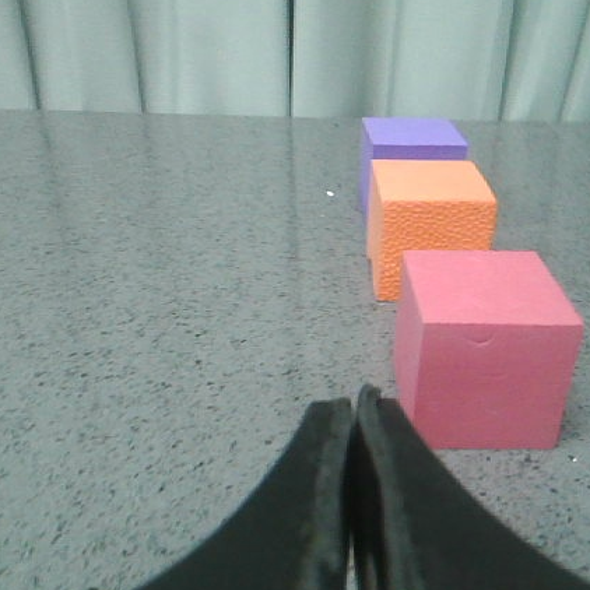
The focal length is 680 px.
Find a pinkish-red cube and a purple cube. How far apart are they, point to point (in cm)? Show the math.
Pinkish-red cube: pixel (488, 332), depth ~ 24.8 cm
Purple cube: pixel (389, 136), depth ~ 44.2 cm
Difference in the image plane ~ 11.6 cm
Depth difference = 44.2 - 24.8 = 19.4 cm
Straight-line distance = sqrt(difference in the image plane**2 + depth difference**2) = sqrt(11.6**2 + 19.4**2) = 22.6 cm
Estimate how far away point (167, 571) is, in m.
0.068
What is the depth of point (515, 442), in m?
0.275
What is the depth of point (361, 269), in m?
0.408
